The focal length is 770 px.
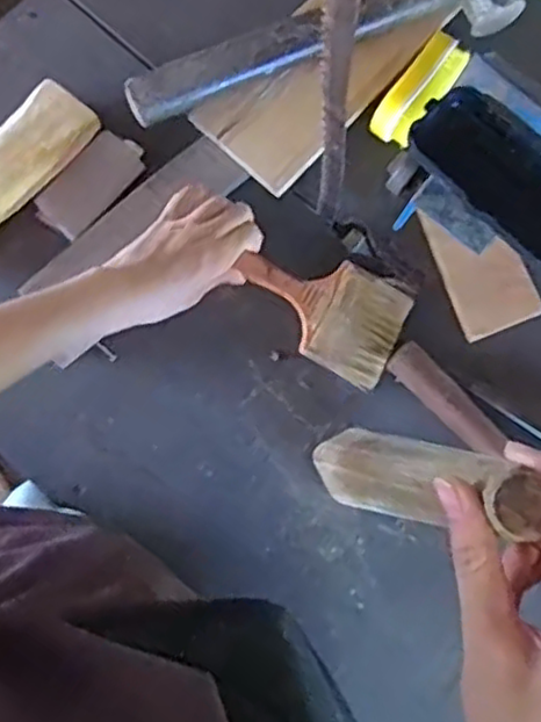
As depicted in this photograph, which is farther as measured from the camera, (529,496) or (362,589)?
(362,589)

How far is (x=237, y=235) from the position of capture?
1.959 ft

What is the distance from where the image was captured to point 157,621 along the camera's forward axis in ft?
1.517

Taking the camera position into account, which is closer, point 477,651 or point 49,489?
point 477,651

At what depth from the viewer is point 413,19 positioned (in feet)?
2.107

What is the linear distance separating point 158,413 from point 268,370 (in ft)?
0.321

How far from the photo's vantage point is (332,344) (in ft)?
2.132

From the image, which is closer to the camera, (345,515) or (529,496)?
(529,496)

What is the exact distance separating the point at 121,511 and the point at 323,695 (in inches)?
9.69

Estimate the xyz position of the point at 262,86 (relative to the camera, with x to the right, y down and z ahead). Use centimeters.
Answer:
(-0.7, -23.6, 63.5)

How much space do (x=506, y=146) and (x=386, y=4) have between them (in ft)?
0.974

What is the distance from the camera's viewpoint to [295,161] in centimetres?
64.4

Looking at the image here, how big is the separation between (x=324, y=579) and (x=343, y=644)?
0.168ft

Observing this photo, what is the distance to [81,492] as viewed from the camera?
65.0 cm

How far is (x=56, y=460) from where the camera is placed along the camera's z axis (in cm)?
65.2

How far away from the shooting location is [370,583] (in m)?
0.641

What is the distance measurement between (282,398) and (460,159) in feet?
0.981

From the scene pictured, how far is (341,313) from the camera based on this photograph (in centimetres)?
65.1

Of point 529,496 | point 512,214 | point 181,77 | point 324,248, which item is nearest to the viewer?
point 529,496

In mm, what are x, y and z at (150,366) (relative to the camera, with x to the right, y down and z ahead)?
(-100, 3, 658)

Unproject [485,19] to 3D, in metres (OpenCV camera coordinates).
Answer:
(0.193, -0.306, 0.643)

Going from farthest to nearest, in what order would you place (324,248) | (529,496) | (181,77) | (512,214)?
(324,248)
(181,77)
(512,214)
(529,496)

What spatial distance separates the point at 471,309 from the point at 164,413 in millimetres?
278
